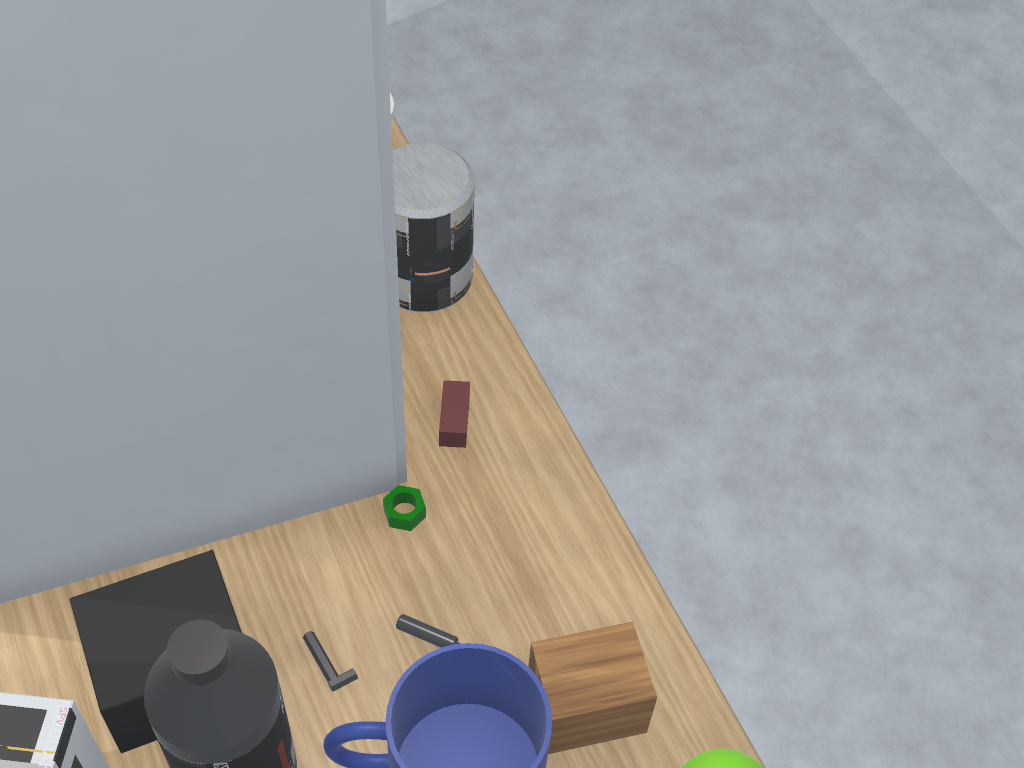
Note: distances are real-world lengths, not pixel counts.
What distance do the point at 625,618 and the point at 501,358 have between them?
0.738 feet

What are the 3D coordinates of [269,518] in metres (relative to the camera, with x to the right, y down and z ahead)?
(-0.161, 0.089, 0.918)

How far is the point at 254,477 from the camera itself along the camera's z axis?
874 millimetres

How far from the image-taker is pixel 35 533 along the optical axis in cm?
83.9

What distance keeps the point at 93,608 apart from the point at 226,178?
29.5cm

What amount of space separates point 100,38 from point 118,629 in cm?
37.1

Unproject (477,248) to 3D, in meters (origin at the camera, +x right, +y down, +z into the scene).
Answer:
(-0.047, -0.185, 1.884)

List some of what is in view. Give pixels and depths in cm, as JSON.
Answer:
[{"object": "block", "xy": [594, 685], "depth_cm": 80.9}]

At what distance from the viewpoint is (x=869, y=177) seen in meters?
1.993

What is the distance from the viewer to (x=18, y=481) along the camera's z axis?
2.604ft

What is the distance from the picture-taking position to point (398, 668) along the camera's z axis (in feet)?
2.846

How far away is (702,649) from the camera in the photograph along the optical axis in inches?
60.65

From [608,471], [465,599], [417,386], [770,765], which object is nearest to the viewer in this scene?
[465,599]

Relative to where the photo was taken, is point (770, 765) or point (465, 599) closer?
point (465, 599)

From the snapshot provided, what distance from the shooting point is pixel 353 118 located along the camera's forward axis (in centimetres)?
66.8

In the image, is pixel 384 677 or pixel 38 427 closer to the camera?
pixel 38 427

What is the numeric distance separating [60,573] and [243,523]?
0.119m

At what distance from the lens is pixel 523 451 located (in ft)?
3.176
